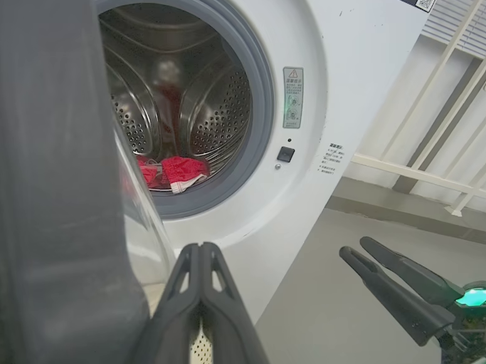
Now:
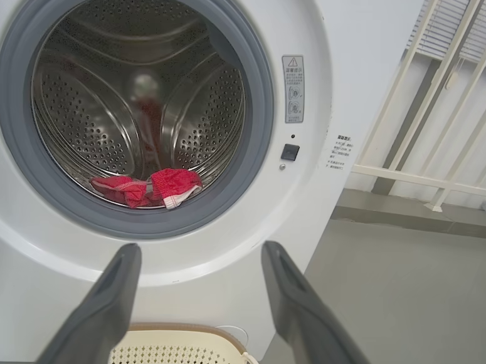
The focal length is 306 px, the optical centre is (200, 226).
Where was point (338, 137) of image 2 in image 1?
[330, 145]
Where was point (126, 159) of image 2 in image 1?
[145, 139]
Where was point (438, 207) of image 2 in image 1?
[458, 212]
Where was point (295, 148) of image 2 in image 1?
[291, 151]
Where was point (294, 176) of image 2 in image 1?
[288, 177]
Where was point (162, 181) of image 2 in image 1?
[170, 167]
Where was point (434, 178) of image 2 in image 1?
[459, 182]
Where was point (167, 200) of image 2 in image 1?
[174, 185]
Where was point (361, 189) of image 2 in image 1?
[382, 185]
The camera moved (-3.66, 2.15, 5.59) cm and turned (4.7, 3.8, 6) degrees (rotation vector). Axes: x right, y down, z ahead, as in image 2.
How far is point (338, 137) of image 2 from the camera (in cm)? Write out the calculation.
Same point in image 1: (330, 145)
Lens distortion: small
With the camera's turn undone = (330, 145) rotated by (-4.7, -3.8, -6) degrees = (297, 161)
Parallax in x = 297 - 338 = -41 px
Pixels from centre = 297 - 200 = 97 px
Depth = (focal length × move right - pixels from centre × move ahead) / parallax = (306 × (-3.66) - 97 × 5.59) / (-41) = (-1119.96 - 542.23) / (-41) = -1662.19 / (-41) = 40.5 cm
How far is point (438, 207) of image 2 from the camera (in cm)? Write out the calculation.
Same point in image 1: (458, 212)
Lens distortion: too large to triangulate
Estimated depth ≈ 168.7 cm
